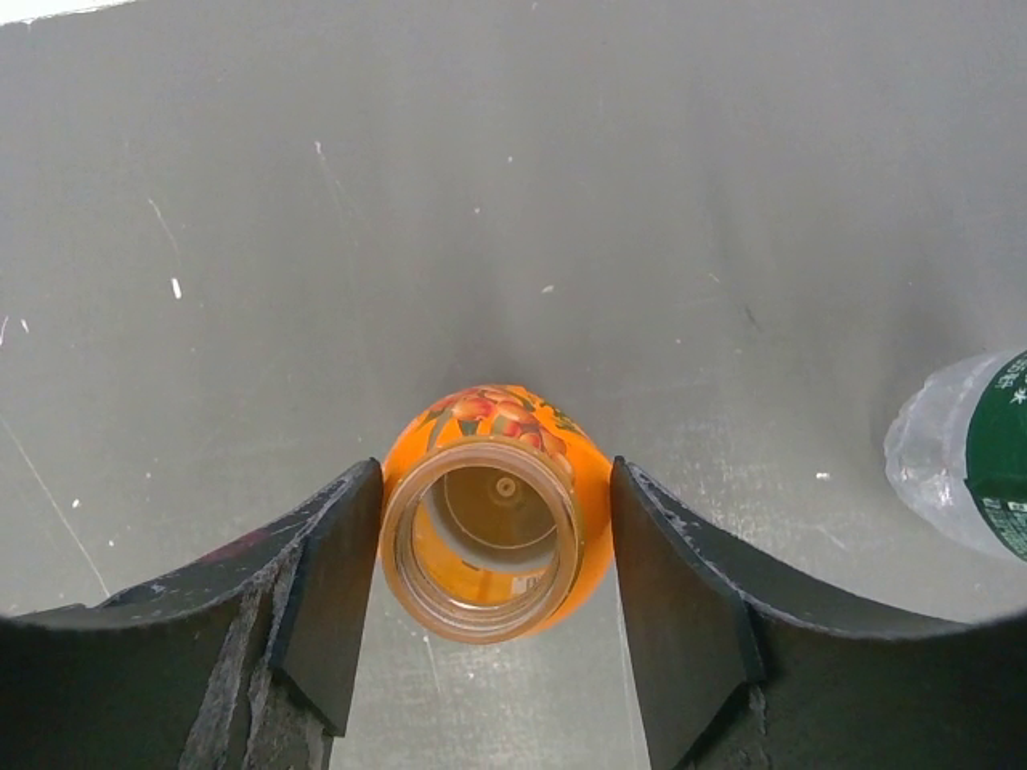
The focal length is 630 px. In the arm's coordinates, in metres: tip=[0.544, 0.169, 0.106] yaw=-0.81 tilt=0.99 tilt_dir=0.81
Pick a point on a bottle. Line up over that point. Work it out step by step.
Bottle: pixel (498, 541)
Where the gripper would land: (497, 475)
Error right in the image ≈ -0.001 m
Error up in the image ≈ -0.017 m
Image right, in the arm's axes = (cos(yaw), sin(yaw)) = (cos(-0.81), sin(-0.81)) = (0.689, -0.724)
Image up, in the arm's axes = (-sin(yaw), cos(yaw)) = (0.724, 0.689)
Move = error right × image right + error up × image up = -0.001 × (0.689, -0.724) + (-0.017) × (0.724, 0.689) = (-0.013, -0.011) m
Target = tip + move = (0.544, 0.169) + (-0.013, -0.011) = (0.531, 0.158) m
Distance to move = √((-0.013)² + (-0.011)²) = 0.017 m
Lined up to begin with (within 0.02 m)? 0.017 < 0.02, so yes
